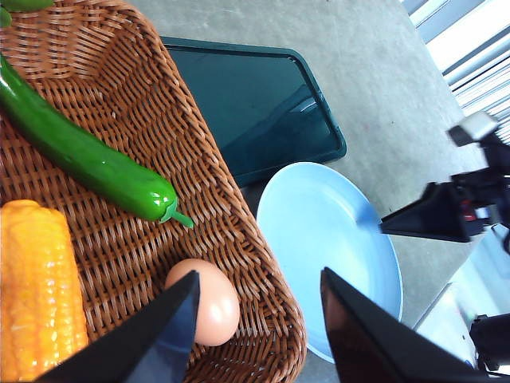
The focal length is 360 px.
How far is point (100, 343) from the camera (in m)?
0.08
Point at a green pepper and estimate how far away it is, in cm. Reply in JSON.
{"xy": [137, 189], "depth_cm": 23.9}
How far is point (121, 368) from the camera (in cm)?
7.1
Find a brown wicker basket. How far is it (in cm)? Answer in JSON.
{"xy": [94, 57], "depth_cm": 28.2}
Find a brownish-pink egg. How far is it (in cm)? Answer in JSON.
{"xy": [218, 305], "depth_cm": 23.2}
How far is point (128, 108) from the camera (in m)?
0.29
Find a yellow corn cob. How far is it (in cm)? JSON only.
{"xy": [43, 318], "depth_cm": 16.9}
